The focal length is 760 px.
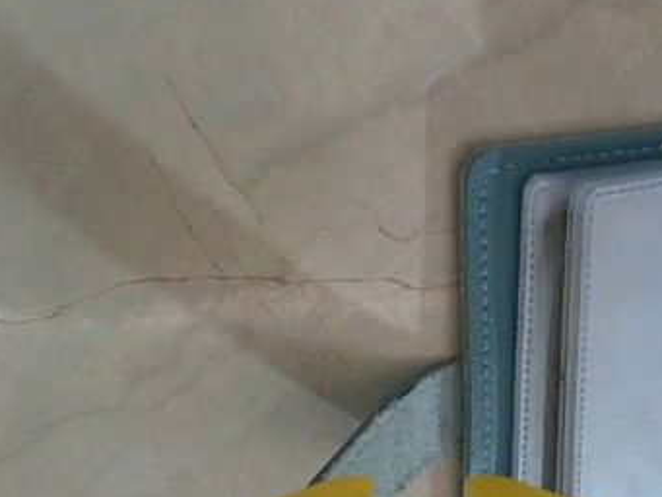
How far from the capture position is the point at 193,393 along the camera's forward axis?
0.13m

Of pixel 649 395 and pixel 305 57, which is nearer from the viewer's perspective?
pixel 305 57

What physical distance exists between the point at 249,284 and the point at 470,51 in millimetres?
53

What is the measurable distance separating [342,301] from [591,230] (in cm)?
4.5

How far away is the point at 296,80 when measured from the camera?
0.390 ft

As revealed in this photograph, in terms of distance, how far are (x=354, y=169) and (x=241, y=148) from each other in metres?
0.02

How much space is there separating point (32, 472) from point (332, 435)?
51 mm

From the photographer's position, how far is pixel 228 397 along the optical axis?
13.6 centimetres

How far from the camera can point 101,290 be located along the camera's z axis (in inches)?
4.89

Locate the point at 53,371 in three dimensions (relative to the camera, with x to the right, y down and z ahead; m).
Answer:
(-0.044, 0.020, 0.127)

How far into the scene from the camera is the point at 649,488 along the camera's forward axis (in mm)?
154

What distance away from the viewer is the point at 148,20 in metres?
0.11

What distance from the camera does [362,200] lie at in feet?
0.42

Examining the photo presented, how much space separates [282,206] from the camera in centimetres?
12.6

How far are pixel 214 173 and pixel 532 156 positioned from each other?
54 millimetres

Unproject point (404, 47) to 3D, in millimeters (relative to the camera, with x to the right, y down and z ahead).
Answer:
(12, -32, 121)

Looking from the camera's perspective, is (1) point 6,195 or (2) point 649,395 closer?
(1) point 6,195

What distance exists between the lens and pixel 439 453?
0.15 metres

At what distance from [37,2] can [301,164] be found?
0.04 meters

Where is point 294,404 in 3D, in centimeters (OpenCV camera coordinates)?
(-0.6, 2.8, 14.0)
